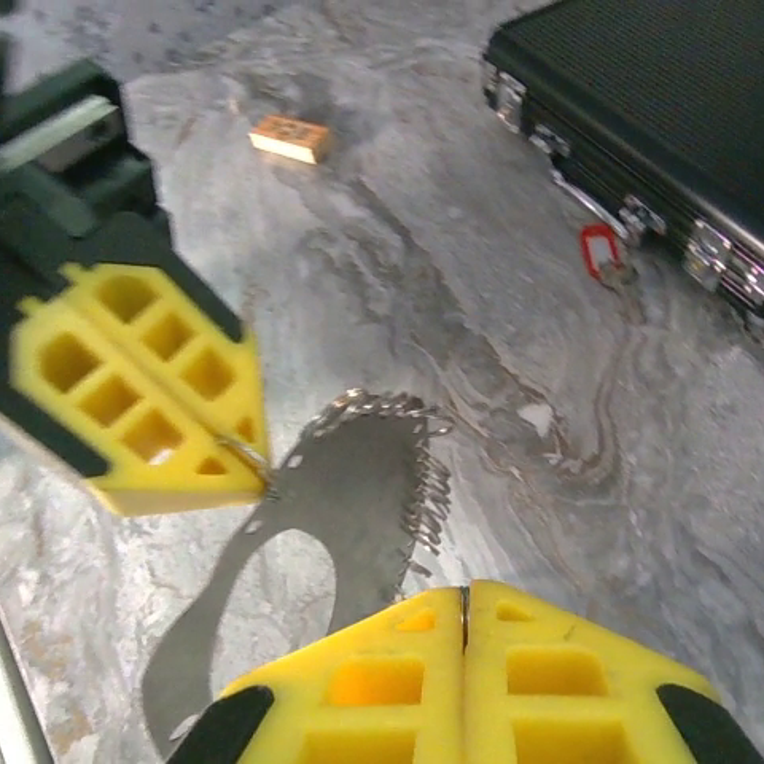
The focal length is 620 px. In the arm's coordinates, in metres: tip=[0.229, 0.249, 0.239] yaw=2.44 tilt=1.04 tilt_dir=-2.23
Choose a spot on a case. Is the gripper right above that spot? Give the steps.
Case: pixel (710, 112)
Where the gripper would land: (503, 742)
Gap right in the picture: about 0.151 m
Gap up in the picture: about 0.334 m
Picture right, in the arm's axes = (cos(yaw), sin(yaw)) = (cos(2.44), sin(2.44)) = (-0.764, 0.645)
Picture up, in the arm's axes = (-sin(yaw), cos(yaw)) = (-0.645, -0.764)
Move = gap right * picture right + gap up * picture up = 0.151 * (-0.764, 0.645) + 0.334 * (-0.645, -0.764) = (-0.331, -0.158) m
Target = tip + move = (0.229, 0.249) + (-0.331, -0.158) = (-0.102, 0.091) m
Length of the move = sqrt((-0.331)^2 + (-0.158)^2) = 0.367 m
Lined up (within 0.02 m)? 0.367 >= 0.02, so no
